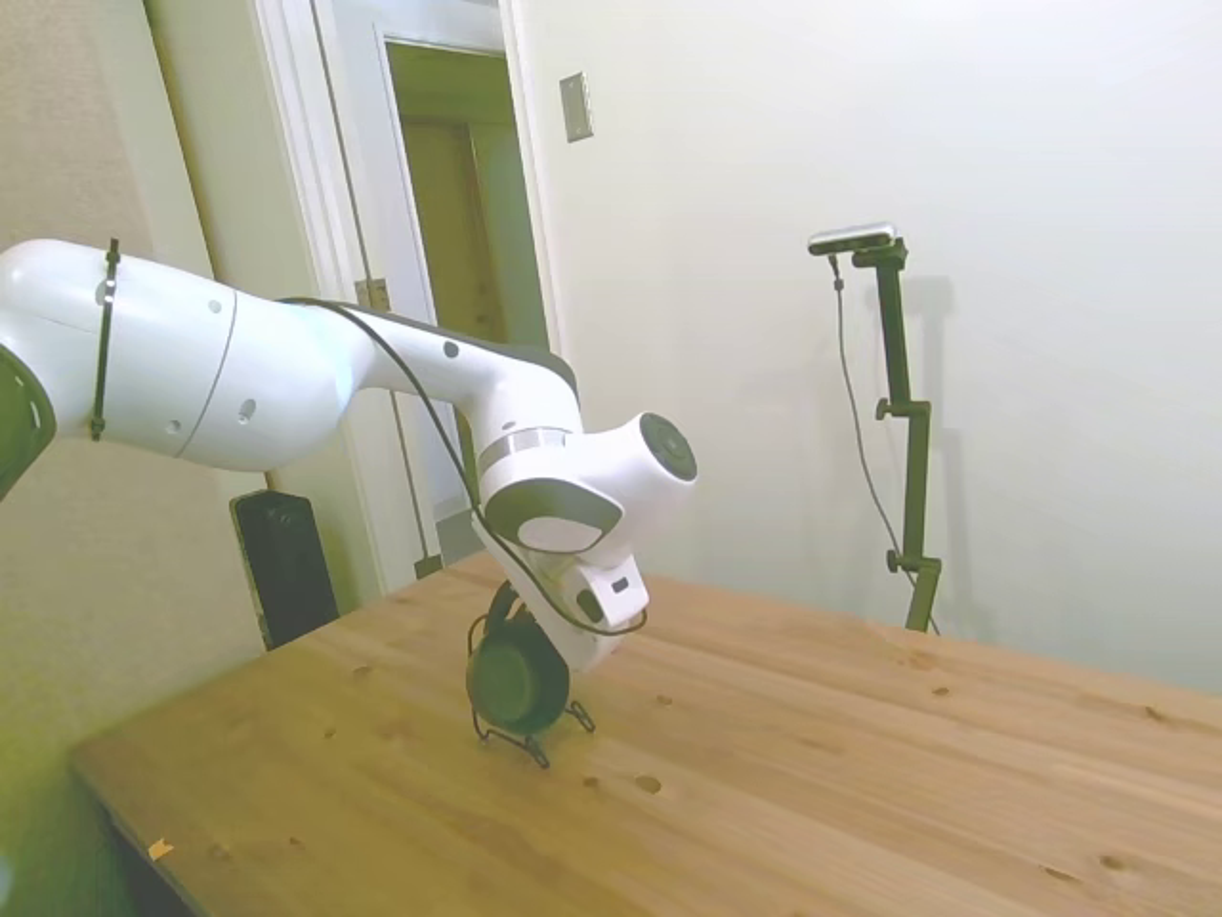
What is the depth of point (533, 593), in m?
0.747
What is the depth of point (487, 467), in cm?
59.2
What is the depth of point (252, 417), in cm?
43.3
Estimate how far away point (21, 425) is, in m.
0.349
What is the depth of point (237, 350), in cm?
42.2
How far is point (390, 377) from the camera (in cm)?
58.4
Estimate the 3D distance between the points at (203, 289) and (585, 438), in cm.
28.3
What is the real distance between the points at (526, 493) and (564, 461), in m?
0.039
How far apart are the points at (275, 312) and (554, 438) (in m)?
0.221
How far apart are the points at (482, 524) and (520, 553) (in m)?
0.056
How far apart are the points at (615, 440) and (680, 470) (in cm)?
5.8
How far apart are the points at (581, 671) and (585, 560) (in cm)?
13.0
